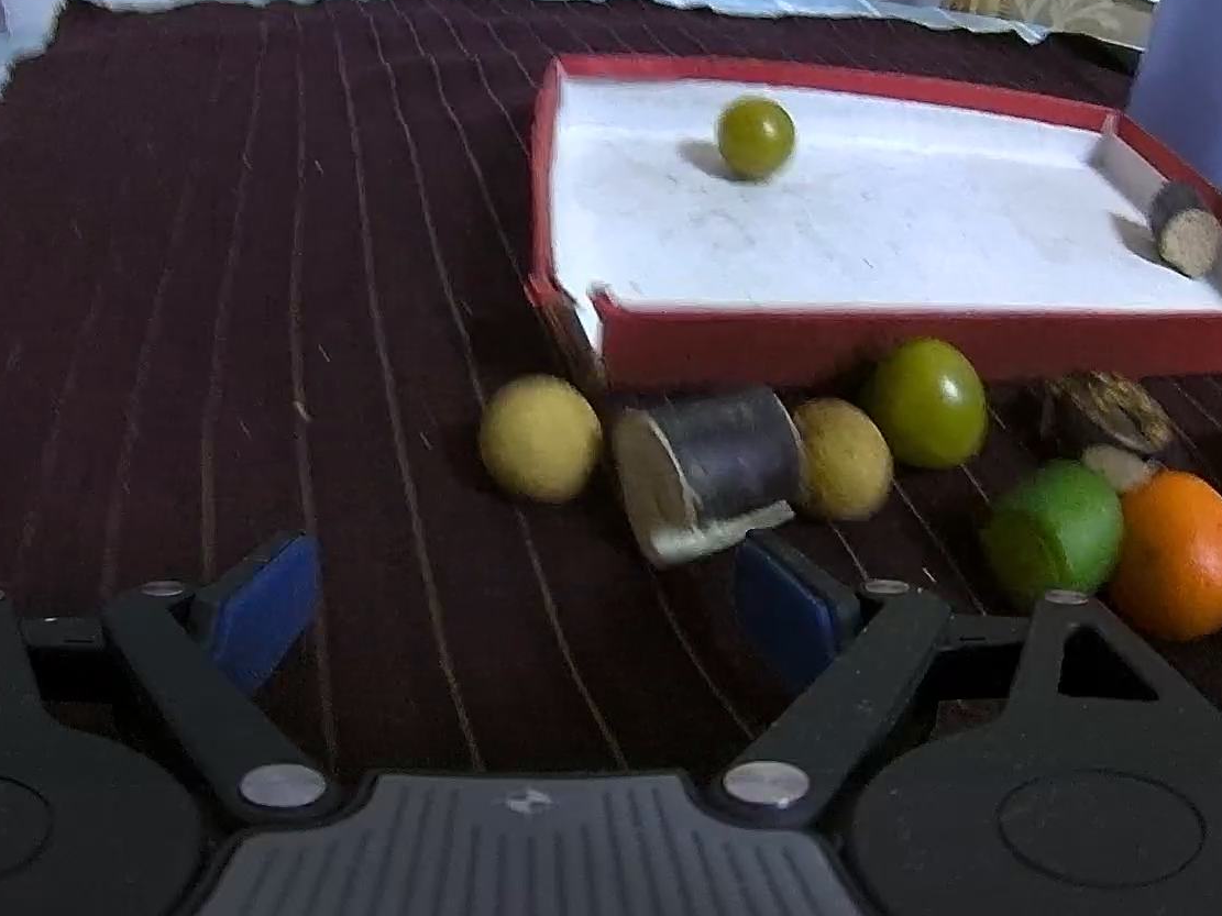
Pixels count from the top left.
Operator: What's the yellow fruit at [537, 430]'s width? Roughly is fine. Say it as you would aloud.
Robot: three centimetres
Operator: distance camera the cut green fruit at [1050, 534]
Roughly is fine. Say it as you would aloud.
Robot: fifteen centimetres
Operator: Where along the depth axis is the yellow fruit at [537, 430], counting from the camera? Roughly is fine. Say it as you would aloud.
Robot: eighteen centimetres
